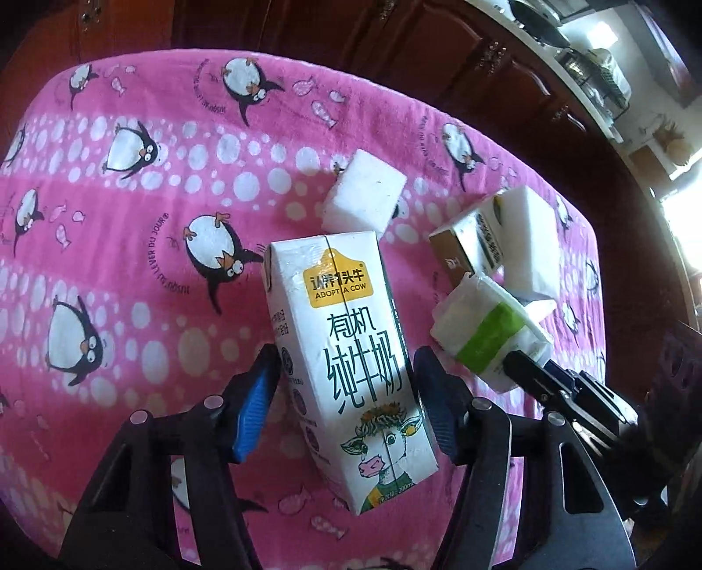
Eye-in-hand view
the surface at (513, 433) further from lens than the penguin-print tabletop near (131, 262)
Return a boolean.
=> False
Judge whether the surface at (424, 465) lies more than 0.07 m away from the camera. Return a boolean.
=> True
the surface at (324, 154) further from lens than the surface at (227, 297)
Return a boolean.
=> True
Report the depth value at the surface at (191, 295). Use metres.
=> The surface at (191, 295) sits about 0.132 m away.
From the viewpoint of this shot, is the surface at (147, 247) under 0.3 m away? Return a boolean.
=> True
